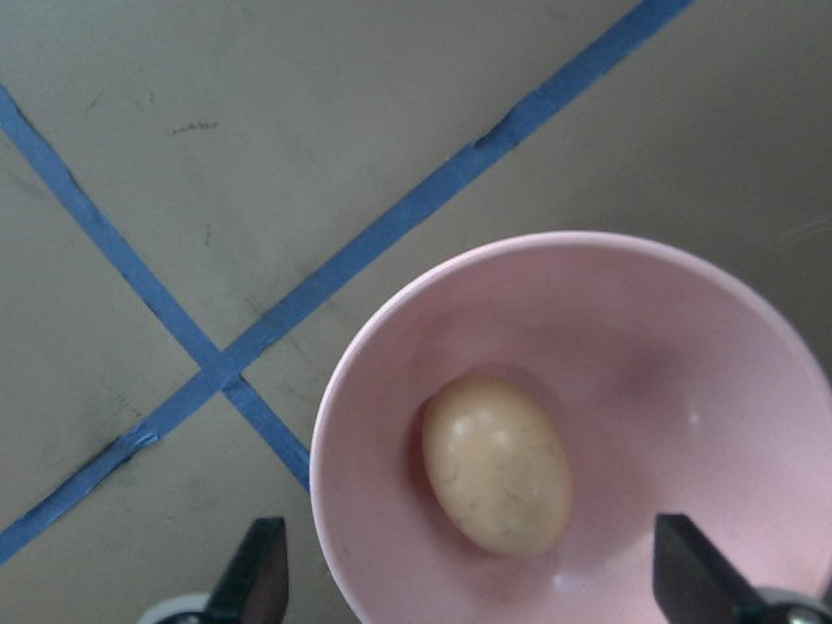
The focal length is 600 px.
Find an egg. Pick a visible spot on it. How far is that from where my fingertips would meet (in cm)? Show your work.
Where the fingertips would meet: at (465, 530), depth ≈ 16.0 cm
Egg: at (492, 449), depth ≈ 17.6 cm
Forward = object depth - fingertip depth = 17.6 - 16.0 = 1.6 cm
Right of the fingertips ≈ 0.9 cm
Down from the fingertips ≈ -1.8 cm
Distance = sqrt(forward^2 + right^2 + down^2) = sqrt(1.6^2 + 0.9^2 + (-1.8)^2) = 2.6 cm
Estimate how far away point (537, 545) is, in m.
0.180
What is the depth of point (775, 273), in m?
0.191
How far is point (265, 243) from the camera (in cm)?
21.1
